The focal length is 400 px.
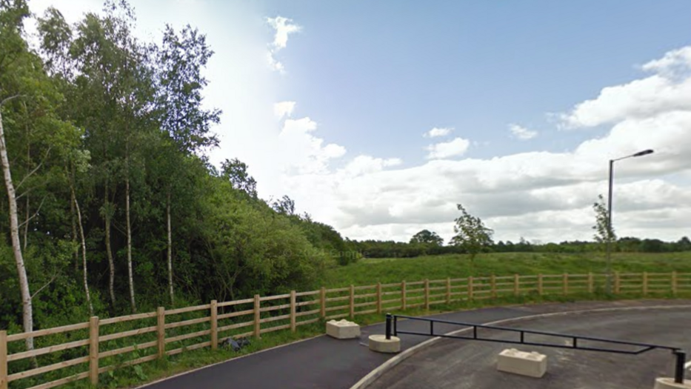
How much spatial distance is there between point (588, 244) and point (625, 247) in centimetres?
492

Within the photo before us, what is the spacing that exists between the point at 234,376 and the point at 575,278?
29.5 metres

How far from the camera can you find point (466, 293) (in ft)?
67.1

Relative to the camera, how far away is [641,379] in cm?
901

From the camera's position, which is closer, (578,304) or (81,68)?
(81,68)

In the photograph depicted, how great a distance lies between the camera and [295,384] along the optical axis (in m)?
8.36

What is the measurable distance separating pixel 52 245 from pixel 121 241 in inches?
160

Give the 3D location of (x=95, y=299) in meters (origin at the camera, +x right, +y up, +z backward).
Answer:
(-8.43, -3.54, -13.49)

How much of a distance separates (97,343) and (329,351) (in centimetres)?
565

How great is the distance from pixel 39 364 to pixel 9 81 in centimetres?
709

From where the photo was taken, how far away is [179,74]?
48.0ft

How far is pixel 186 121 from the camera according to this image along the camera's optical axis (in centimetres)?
1474

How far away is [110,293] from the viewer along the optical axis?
47.1ft

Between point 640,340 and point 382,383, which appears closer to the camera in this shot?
point 382,383

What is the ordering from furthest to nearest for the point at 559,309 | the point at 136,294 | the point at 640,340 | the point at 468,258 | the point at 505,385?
the point at 468,258 > the point at 559,309 > the point at 136,294 > the point at 640,340 > the point at 505,385

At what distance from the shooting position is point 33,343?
34.1ft

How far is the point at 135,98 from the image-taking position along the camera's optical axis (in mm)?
13733

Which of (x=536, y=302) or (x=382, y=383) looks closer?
(x=382, y=383)

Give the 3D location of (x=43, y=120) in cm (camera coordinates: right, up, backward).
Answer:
(-750, 184, -998)

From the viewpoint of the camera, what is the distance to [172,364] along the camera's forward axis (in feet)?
30.7

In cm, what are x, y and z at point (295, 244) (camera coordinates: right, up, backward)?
(-199, -199, -1614)

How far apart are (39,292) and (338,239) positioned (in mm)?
25752

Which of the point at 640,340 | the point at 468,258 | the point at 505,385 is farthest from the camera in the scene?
the point at 468,258
